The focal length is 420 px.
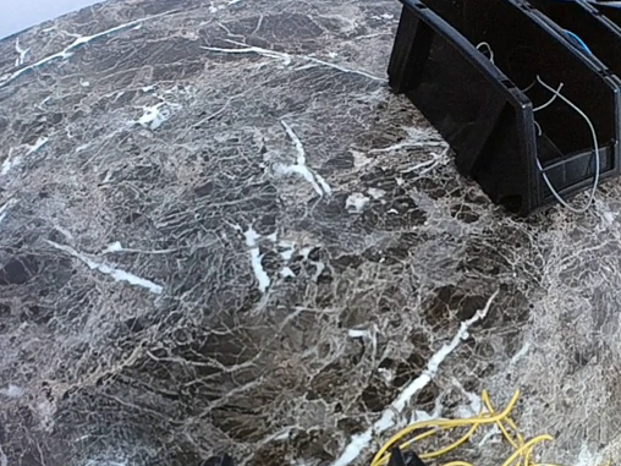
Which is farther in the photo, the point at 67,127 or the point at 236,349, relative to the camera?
the point at 67,127

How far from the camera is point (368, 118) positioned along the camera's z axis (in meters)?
0.295

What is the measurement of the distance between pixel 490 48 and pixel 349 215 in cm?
21.2

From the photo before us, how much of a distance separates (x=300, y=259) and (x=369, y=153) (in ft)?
0.311

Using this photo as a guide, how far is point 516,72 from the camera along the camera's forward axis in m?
0.310

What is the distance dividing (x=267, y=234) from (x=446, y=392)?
0.128 meters

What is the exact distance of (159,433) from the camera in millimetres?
169

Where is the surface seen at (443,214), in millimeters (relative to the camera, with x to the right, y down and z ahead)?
(82, -12, 251)

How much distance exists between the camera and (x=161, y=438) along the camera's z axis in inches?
6.60

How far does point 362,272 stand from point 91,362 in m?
0.150

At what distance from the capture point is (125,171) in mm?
251

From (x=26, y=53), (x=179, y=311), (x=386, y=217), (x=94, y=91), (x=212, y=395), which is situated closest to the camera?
(x=212, y=395)

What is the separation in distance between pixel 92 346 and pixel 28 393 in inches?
1.75

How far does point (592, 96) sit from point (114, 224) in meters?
0.336

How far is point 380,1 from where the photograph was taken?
1.353 ft

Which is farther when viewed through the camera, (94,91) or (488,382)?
(94,91)

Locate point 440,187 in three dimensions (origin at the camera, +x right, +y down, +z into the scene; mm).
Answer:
(85, -30, 264)

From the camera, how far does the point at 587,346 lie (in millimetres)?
208

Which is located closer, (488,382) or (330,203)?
(488,382)

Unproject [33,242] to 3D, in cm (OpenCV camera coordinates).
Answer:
(-16.8, 0.4, 21.7)

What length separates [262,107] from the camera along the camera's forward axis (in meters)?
0.293

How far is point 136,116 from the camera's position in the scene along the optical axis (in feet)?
0.920

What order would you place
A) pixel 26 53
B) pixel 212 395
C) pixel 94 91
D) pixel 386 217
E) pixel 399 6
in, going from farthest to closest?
pixel 399 6 > pixel 26 53 > pixel 94 91 > pixel 386 217 > pixel 212 395
